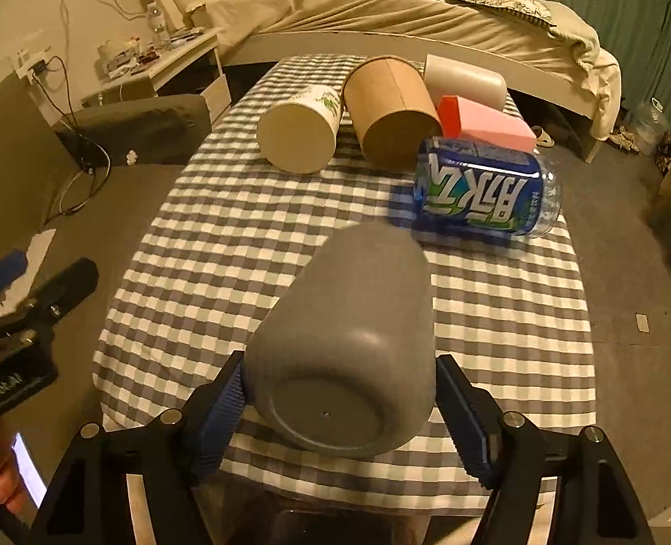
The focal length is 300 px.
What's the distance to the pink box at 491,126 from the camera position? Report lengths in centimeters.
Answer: 22.7 cm or so.
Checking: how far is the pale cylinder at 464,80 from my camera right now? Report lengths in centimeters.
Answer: 27.2 cm or so.
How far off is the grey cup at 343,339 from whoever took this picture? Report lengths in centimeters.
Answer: It's roughly 8.8 cm from the lens.
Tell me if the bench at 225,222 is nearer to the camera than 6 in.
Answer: No
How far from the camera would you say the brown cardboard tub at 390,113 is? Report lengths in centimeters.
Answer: 20.8 cm, roughly.
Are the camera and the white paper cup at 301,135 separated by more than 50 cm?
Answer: No
